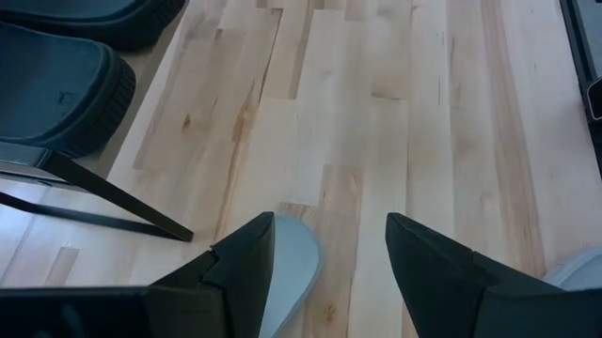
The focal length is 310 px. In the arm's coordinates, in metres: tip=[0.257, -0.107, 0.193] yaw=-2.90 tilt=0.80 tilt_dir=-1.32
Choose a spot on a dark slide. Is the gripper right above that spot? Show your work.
Dark slide: at (68, 84)
Going straight down, the gripper lands at: (317, 283)
Error right in the picture ~ -0.134 m
Error up in the picture ~ 0.079 m
Picture right, in the arm's axes = (cos(yaw), sin(yaw)) = (cos(-2.90), sin(-2.90)) = (-0.971, -0.239)
Picture up, in the arm's axes = (-sin(yaw), cos(yaw)) = (0.239, -0.971)
Move = error right * picture right + error up * picture up = -0.134 * (-0.971, -0.239) + 0.079 * (0.239, -0.971) = (0.149, -0.045) m
Target = tip + move = (0.257, -0.107) + (0.149, -0.045) = (0.406, -0.152) m
Distance to move = sqrt(0.149**2 + (-0.045)**2) = 0.156 m
Lined up (within 0.02 m)? 0.156 >= 0.02, so no
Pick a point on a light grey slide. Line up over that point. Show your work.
Light grey slide: at (297, 252)
Going straight down, the gripper lands at: (317, 283)
Error right in the picture ~ -0.018 m
Error up in the picture ~ 0.023 m
Picture right, in the arm's axes = (cos(yaw), sin(yaw)) = (cos(-2.90), sin(-2.90)) = (-0.971, -0.239)
Picture up, in the arm's axes = (-sin(yaw), cos(yaw)) = (0.239, -0.971)
Move = error right * picture right + error up * picture up = -0.018 * (-0.971, -0.239) + 0.023 * (0.239, -0.971) = (0.023, -0.018) m
Target = tip + move = (0.257, -0.107) + (0.023, -0.018) = (0.280, -0.125) m
Distance to move = sqrt(0.023**2 + (-0.018)**2) = 0.029 m
Lined up already (within 0.02 m)? 0.029 >= 0.02, so no
